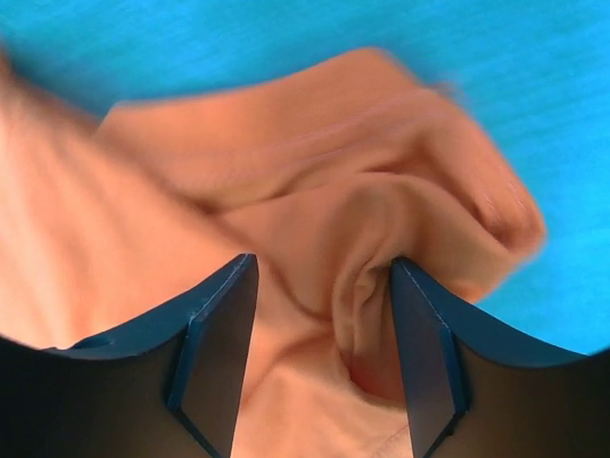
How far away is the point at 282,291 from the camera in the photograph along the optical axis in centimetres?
15.5

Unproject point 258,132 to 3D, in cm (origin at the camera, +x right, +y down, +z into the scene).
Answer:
(-1.6, -3.3, 15.4)

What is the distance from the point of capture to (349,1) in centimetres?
13.6

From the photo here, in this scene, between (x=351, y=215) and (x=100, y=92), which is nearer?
(x=351, y=215)

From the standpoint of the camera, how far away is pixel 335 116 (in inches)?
5.69

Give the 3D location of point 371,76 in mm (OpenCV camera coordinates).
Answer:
(21, -48, 138)

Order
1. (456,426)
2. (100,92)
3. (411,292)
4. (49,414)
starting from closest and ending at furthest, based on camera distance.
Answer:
(49,414) < (456,426) < (411,292) < (100,92)

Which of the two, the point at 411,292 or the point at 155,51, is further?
the point at 155,51

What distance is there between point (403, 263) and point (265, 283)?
0.050 metres

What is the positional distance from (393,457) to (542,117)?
0.123m

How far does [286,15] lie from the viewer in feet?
0.468

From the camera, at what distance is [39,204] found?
0.610 ft

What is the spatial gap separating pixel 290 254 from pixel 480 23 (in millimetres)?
93

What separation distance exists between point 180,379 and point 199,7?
125 millimetres

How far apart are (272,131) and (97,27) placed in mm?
78

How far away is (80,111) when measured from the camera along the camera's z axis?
0.175m

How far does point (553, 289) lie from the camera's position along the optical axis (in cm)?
13.8

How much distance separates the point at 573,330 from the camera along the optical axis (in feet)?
0.457

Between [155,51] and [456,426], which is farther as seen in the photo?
[155,51]

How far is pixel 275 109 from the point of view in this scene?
0.150m

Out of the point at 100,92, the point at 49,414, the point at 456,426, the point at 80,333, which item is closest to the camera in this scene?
the point at 49,414

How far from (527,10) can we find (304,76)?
0.227 feet

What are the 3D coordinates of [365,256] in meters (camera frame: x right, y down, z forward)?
(0.020, 0.009, 0.142)
